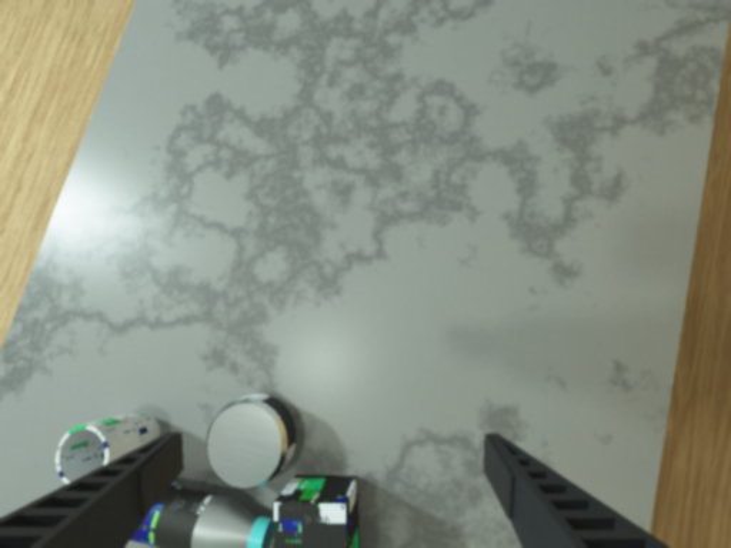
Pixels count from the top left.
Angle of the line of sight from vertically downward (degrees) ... 12
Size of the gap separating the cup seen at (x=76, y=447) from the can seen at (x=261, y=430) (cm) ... 6.9
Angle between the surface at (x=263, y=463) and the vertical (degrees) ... 90
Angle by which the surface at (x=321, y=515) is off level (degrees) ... 0
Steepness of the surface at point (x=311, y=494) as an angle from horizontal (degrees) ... 90
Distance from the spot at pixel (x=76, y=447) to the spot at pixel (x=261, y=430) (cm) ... 18.1
